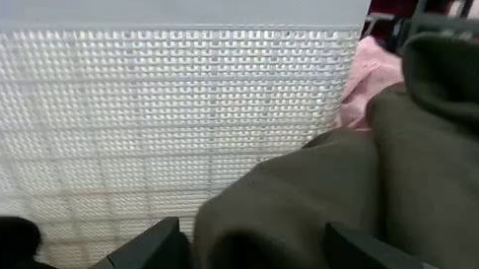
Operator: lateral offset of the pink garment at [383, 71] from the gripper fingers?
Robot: right: 18.3 cm
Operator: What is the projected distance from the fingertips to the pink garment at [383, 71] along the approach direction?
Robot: approximately 31.0 cm
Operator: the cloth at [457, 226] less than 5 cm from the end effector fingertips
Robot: no
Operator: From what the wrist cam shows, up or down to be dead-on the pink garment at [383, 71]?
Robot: up
